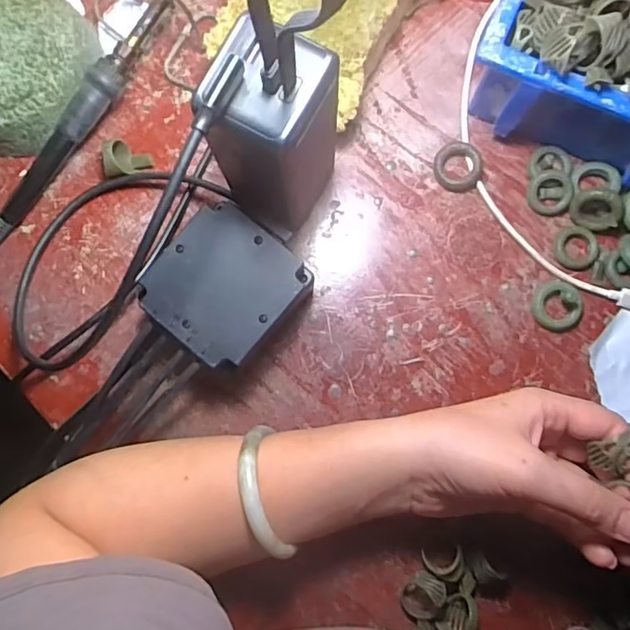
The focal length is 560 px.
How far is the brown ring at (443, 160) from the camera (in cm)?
36.8
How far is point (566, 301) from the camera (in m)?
0.352
